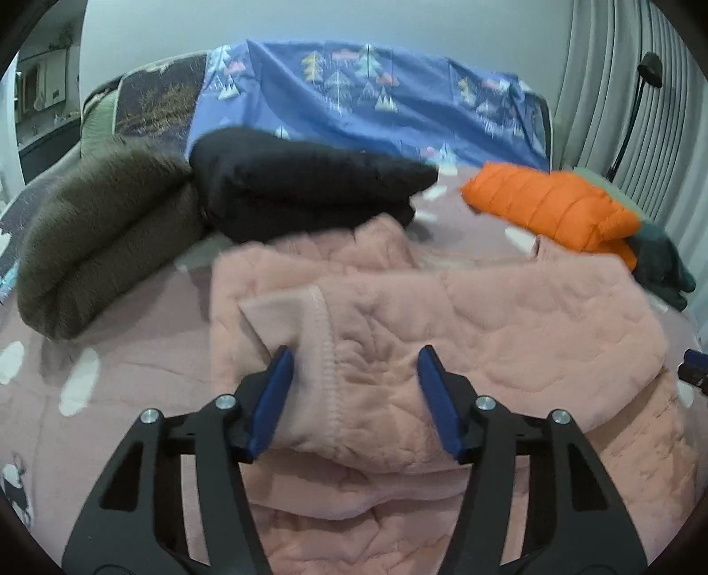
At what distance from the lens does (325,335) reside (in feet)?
0.364

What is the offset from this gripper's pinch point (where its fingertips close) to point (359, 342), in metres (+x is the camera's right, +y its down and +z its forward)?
(0.003, -0.008, -0.014)

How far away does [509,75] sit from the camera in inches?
31.88

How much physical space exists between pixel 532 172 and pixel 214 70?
1.054 meters

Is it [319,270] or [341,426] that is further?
[319,270]

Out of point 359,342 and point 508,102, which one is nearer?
point 359,342

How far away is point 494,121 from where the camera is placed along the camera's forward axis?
85.8 cm

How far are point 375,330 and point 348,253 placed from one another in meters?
0.090

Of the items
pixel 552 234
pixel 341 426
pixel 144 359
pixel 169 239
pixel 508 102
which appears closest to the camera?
pixel 341 426

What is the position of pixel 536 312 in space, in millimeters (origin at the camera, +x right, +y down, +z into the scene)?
(129, 23, 161)

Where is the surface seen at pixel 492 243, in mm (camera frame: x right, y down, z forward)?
(170, -46, 303)

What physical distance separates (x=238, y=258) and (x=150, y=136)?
1033mm

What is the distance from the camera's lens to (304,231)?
21.6cm

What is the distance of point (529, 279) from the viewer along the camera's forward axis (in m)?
0.172

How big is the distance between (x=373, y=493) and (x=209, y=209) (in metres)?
0.200

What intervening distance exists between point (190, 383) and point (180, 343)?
3.6cm

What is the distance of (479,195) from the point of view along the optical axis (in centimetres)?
48.7

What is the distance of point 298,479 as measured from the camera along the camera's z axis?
0.090 m

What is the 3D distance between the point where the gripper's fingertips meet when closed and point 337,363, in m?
0.027

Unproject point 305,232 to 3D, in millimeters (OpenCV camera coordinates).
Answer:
(-40, -38, 214)

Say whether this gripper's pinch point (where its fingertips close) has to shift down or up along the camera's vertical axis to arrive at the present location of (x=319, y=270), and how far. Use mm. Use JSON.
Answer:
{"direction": "up", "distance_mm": 41}

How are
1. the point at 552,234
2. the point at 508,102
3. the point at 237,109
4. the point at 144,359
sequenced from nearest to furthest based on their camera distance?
the point at 144,359 → the point at 552,234 → the point at 237,109 → the point at 508,102

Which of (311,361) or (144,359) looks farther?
(144,359)

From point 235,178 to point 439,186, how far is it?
545 mm

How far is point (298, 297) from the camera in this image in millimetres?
123

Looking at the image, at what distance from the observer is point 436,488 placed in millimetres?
91

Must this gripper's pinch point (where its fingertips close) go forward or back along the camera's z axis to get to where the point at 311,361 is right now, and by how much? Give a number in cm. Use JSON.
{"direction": "back", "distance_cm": 2.3}
